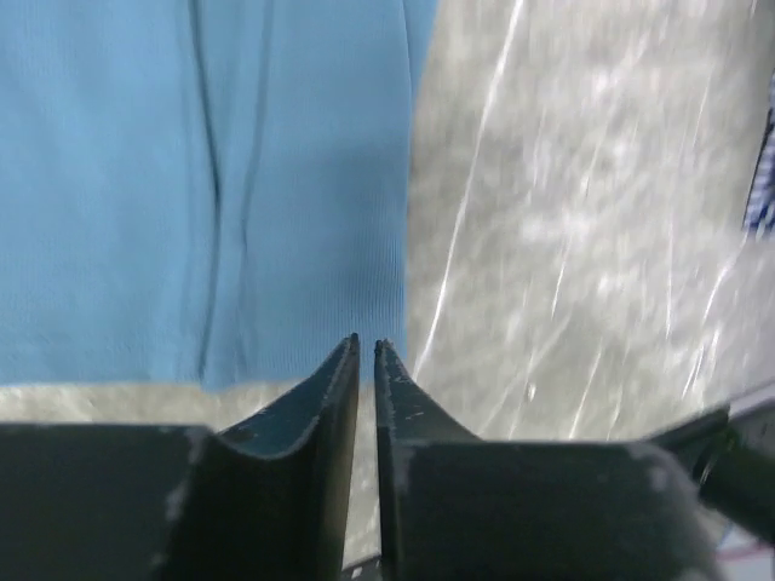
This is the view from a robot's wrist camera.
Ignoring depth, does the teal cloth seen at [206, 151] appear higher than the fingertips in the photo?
Yes.
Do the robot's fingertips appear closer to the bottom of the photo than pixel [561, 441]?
No.
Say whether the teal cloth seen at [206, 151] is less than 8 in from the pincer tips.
Yes.
